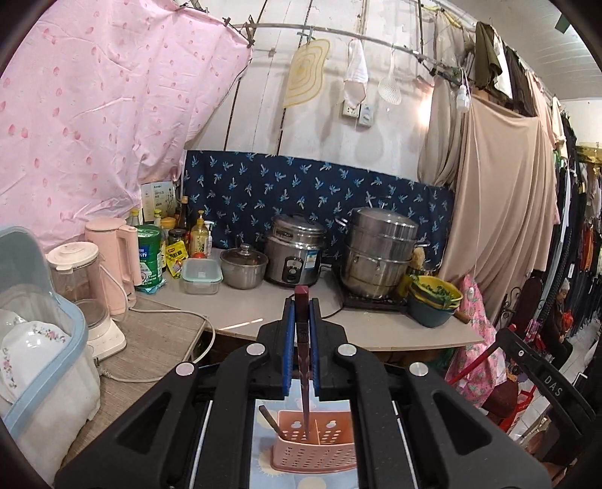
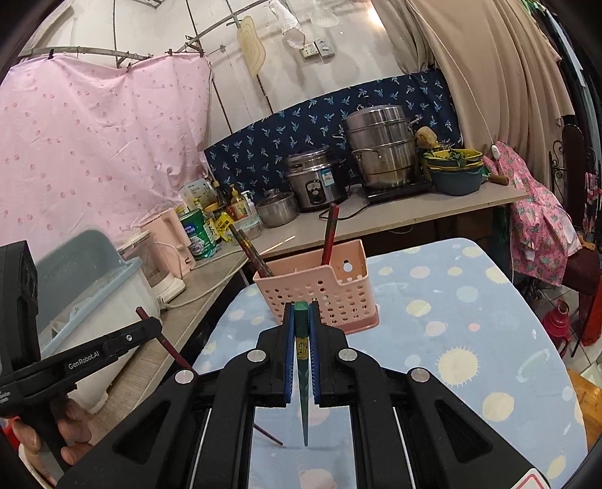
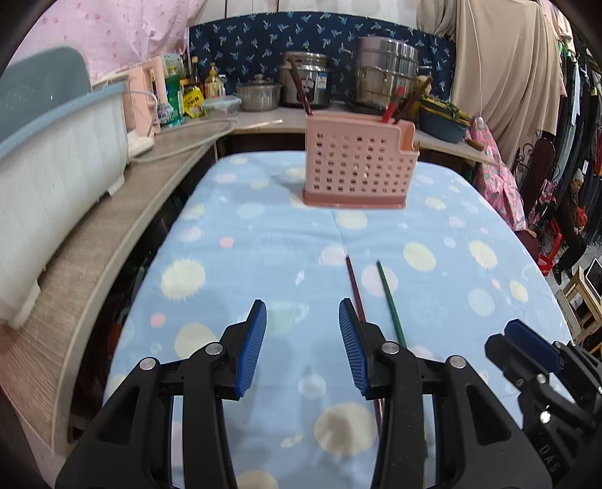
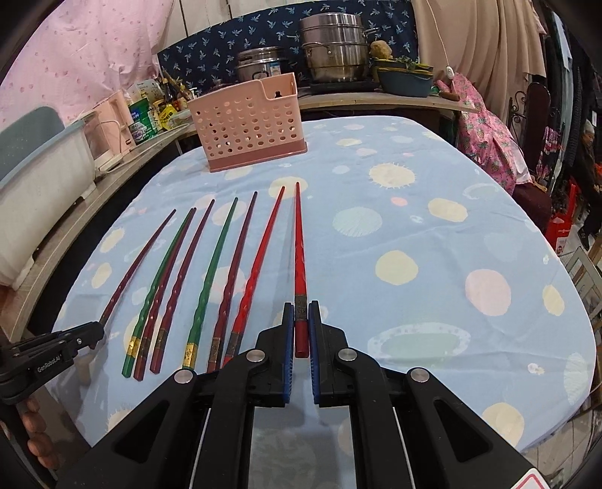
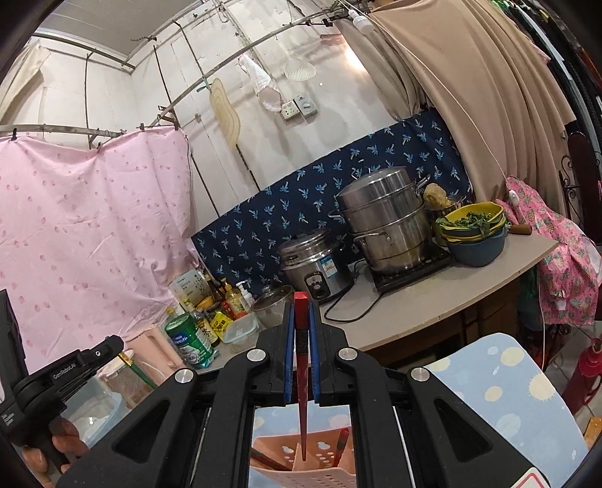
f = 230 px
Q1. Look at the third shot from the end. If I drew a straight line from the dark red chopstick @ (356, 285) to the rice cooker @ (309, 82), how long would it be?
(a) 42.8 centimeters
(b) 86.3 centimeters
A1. b

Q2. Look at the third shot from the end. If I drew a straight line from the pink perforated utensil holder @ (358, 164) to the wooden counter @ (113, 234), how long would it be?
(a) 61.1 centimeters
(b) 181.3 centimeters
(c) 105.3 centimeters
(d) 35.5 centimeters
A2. d

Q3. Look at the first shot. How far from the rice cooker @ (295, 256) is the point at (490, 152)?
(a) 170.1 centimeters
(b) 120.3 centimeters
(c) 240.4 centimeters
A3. b

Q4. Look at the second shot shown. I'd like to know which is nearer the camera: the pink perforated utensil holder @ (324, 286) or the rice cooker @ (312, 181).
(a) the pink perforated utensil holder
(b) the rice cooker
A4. a

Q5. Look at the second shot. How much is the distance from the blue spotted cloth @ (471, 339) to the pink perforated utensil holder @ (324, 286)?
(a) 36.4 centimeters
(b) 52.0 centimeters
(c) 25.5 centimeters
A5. c

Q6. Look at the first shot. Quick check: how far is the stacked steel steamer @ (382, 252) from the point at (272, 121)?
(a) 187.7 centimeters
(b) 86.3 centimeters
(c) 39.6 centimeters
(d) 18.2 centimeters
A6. b

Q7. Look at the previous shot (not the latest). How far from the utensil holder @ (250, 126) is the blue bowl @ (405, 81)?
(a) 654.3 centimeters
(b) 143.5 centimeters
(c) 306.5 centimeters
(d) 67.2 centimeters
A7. d

